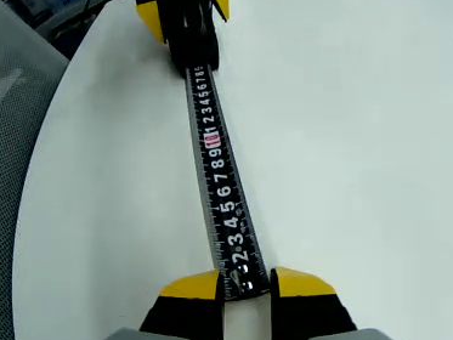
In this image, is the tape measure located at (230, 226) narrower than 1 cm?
Nope.
